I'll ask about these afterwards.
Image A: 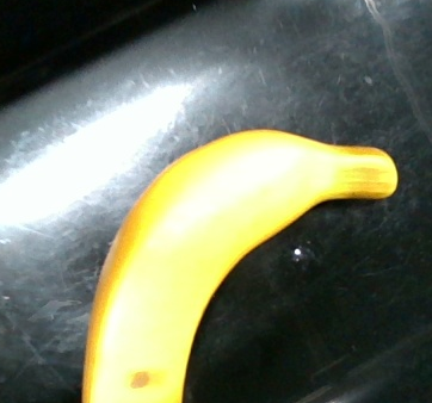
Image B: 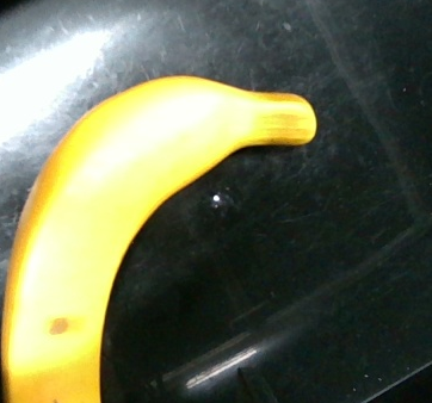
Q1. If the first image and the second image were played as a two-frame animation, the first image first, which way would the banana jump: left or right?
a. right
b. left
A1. b

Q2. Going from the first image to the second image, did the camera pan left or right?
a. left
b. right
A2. b

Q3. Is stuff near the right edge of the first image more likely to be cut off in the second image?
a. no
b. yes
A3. a

